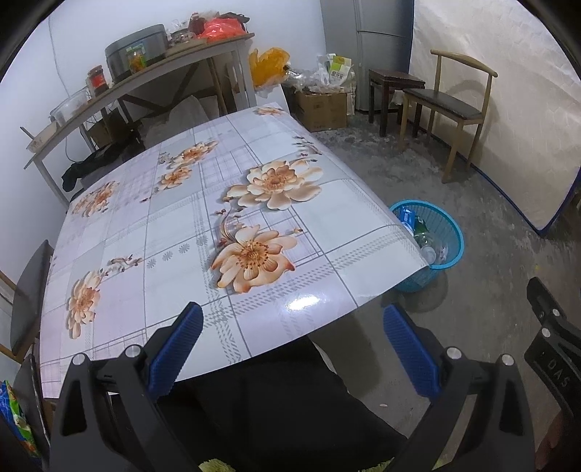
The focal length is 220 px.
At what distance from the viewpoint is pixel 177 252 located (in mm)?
251

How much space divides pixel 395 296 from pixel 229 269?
2.059 ft

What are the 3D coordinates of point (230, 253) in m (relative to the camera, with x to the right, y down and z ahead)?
(-0.065, 0.009, 0.239)

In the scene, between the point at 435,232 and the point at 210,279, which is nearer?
the point at 210,279

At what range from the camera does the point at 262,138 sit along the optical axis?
1.333 ft

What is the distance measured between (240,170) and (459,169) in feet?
4.583

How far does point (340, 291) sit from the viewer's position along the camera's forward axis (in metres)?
0.197

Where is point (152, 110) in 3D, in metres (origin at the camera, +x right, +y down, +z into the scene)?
(-1.108, -1.086, 1.315)

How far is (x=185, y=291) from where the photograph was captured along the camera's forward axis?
0.706 feet

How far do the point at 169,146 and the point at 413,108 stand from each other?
1655 millimetres

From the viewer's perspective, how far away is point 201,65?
3.973ft

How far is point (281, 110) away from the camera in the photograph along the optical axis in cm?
53.2

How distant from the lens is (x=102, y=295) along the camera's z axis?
0.736 ft

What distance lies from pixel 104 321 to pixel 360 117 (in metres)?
1.985

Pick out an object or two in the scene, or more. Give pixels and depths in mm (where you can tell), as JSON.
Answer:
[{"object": "loaded shelf table", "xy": [138, 80]}, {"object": "flowered table", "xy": [152, 225], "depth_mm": 294}]

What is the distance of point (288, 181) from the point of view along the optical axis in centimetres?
30.4

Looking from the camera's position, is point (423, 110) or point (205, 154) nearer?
point (205, 154)

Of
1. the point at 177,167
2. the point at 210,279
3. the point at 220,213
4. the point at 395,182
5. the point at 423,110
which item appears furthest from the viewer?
the point at 423,110
